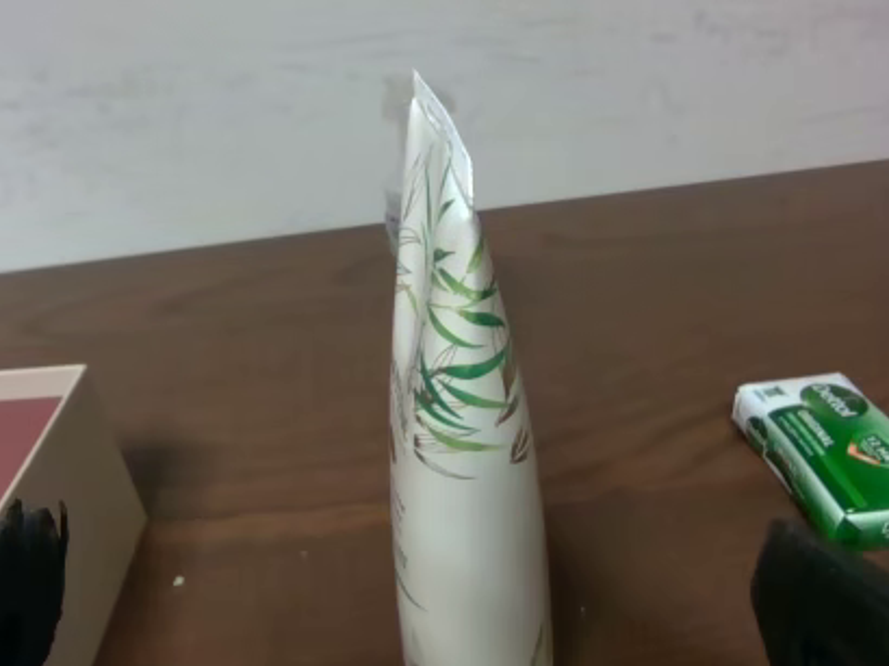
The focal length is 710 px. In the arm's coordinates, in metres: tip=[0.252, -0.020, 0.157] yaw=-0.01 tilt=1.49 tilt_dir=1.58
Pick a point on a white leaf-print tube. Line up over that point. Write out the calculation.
White leaf-print tube: at (465, 426)
Going straight down, the gripper lands: below the picture
Error right in the picture ~ 0.009 m
Error up in the picture ~ 0.068 m
Picture right, in the arm's axes = (cos(yaw), sin(yaw)) = (cos(-0.01), sin(-0.01)) = (1.000, -0.010)
Picture up, in the arm's axes = (-sin(yaw), cos(yaw)) = (0.010, 1.000)
Move = error right * picture right + error up * picture up = 0.009 * (1.000, -0.010) + 0.068 * (0.010, 1.000) = (0.010, 0.068) m
New position = tip + move = (0.252, -0.020) + (0.010, 0.068) = (0.262, 0.048) m
Distance to move = sqrt(0.010**2 + 0.068**2) = 0.069 m
Lined up before the move (within 0.02 m)? 0.069 >= 0.02, so no
